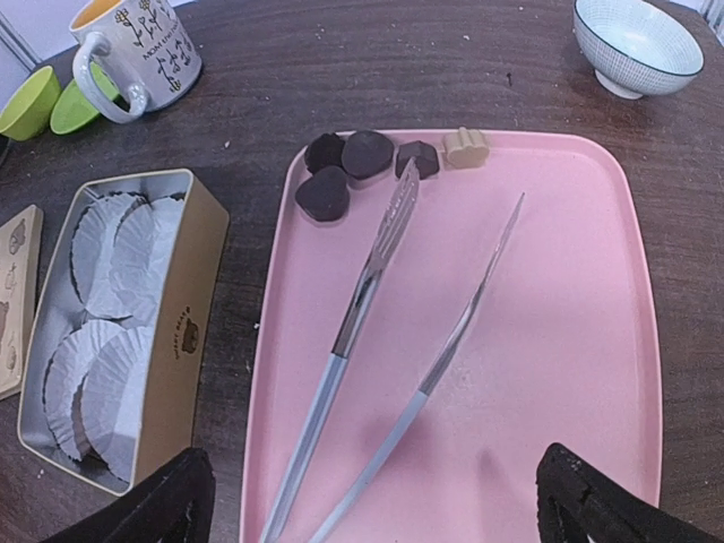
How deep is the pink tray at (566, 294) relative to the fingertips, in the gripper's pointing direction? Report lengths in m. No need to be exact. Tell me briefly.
Still 0.11 m.
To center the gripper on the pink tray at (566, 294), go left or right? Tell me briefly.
Right, as far as I can tell.
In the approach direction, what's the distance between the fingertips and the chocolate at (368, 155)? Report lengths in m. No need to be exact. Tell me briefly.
Still 0.17 m.
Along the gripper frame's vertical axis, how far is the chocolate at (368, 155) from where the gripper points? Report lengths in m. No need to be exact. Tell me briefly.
Approximately 0.06 m up.
